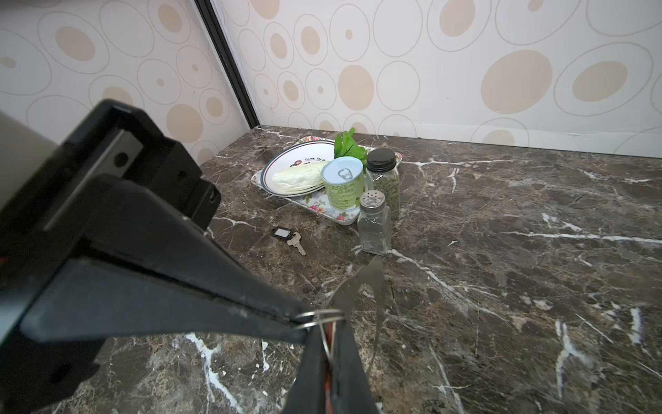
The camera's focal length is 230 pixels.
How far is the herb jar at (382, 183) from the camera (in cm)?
34.2
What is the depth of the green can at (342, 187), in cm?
39.9
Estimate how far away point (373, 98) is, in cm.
59.3
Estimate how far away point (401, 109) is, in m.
0.57
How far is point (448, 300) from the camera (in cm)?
27.9
